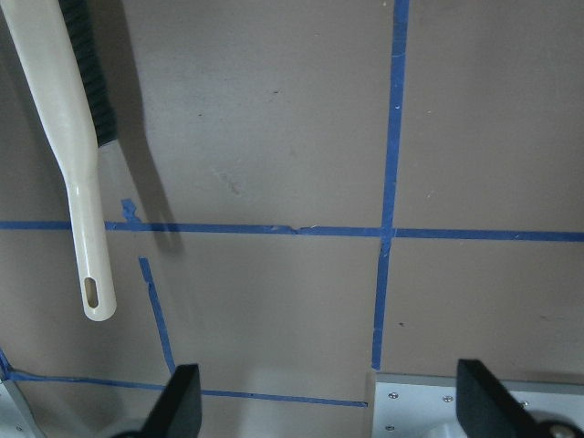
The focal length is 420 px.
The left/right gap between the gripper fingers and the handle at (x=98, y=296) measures 6 in left.
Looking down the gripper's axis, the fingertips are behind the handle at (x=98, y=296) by 6 in.
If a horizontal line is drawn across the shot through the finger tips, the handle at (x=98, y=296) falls above it.
